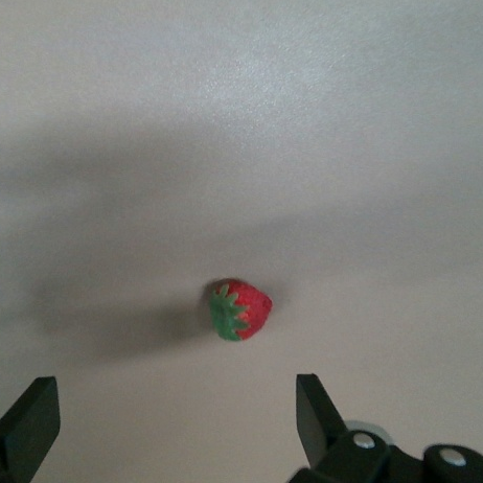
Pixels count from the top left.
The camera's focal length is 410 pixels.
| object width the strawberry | 1.2 inches |
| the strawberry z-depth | 8.3 inches |
